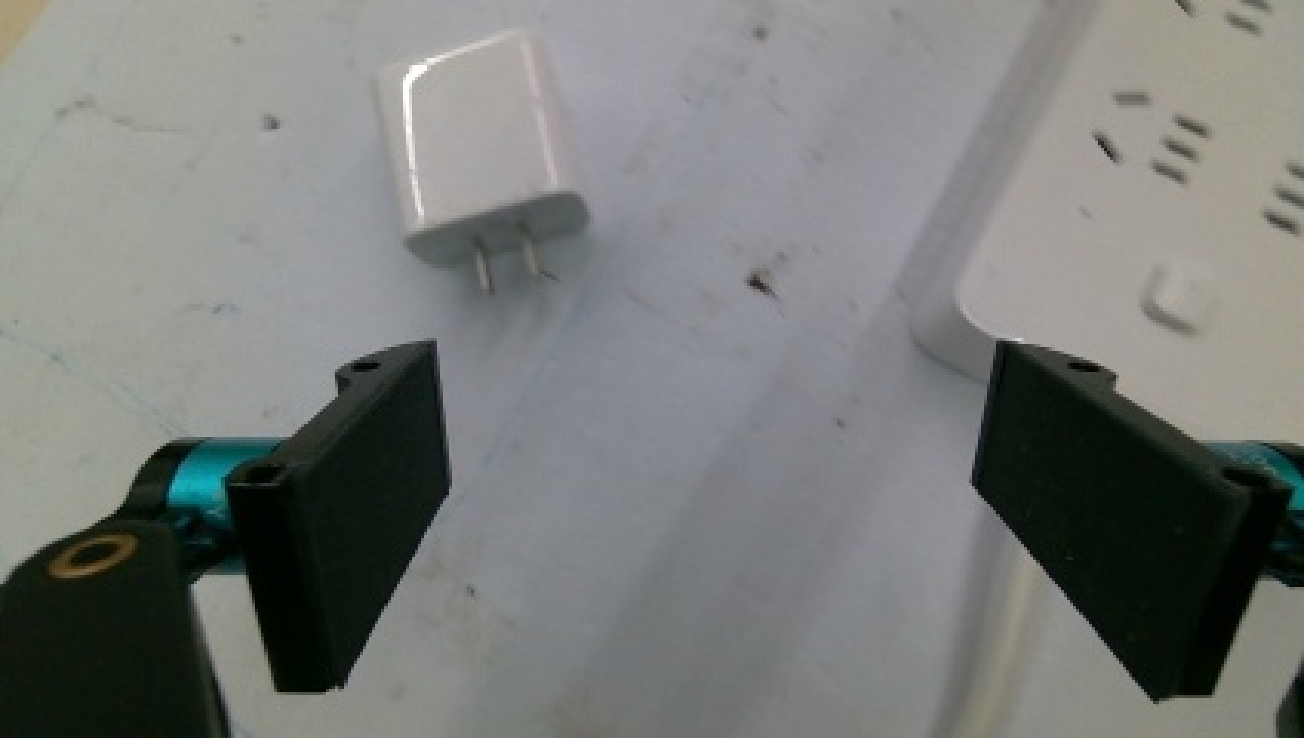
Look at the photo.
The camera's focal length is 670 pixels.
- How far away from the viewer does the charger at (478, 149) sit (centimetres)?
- That's 16.3 cm.
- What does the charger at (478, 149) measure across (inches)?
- 1.7 in or so.
